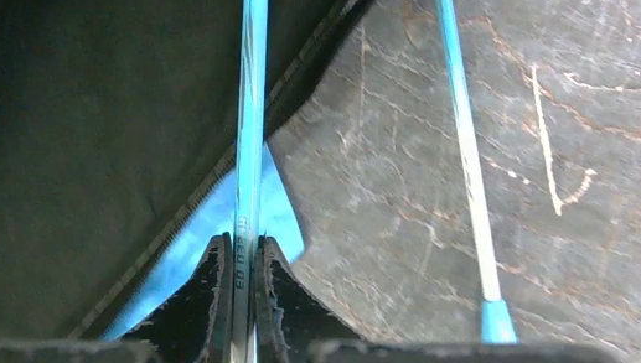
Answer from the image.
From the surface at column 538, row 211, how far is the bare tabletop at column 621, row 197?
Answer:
~3.7 cm
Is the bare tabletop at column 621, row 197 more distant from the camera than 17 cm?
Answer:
Yes.
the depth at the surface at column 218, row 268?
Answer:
I'd estimate 11.2 cm.
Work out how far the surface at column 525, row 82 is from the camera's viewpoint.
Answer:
Roughly 25.7 cm.
